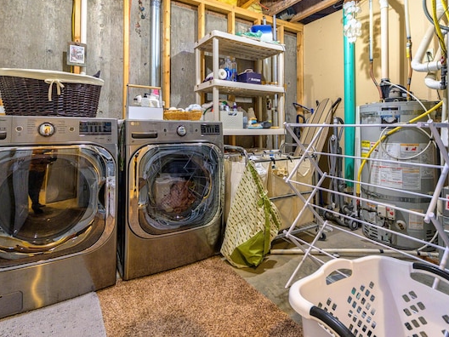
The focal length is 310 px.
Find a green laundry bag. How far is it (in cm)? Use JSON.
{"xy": [250, 222], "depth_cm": 180.0}
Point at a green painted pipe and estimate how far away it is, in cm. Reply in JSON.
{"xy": [349, 106], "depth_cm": 270.6}
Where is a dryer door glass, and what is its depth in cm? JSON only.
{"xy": [40, 203], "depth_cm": 151.9}
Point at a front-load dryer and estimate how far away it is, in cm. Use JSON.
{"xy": [31, 214], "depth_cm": 149.5}
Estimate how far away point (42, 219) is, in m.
1.518
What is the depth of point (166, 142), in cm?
173.6
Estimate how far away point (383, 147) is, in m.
2.089
